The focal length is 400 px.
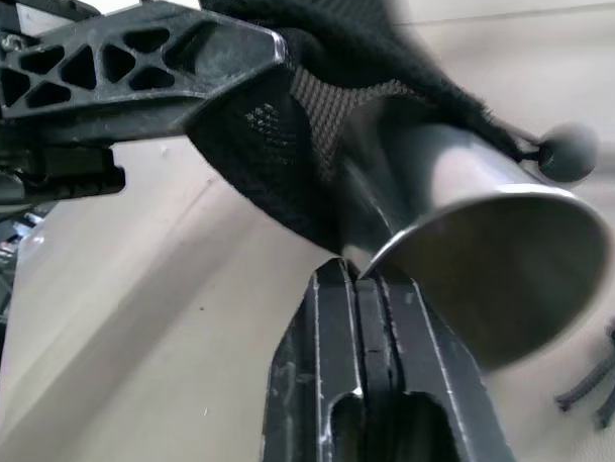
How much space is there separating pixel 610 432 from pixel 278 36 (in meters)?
0.11

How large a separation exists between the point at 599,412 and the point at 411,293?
0.198 ft

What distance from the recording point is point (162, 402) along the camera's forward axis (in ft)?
0.60

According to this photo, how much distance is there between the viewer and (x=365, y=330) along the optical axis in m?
0.06

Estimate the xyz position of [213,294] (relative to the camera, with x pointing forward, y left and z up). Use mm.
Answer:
(206, 49, -33)

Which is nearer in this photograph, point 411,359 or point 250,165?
point 411,359

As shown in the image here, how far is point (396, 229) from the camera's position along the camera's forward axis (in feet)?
0.26

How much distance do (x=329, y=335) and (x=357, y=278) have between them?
0.02 m

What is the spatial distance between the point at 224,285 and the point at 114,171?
97 millimetres

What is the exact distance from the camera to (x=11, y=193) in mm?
100

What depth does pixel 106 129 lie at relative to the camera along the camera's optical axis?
0.284 ft

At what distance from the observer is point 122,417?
19.2cm

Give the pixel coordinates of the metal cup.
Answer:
(463, 240)

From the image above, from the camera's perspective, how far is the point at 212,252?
0.756ft

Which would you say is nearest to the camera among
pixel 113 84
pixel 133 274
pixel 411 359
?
pixel 411 359

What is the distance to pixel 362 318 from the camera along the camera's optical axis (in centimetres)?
6.6

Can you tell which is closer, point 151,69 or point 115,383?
point 151,69

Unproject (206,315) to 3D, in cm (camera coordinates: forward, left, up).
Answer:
(19.9, 5.1, -4.3)
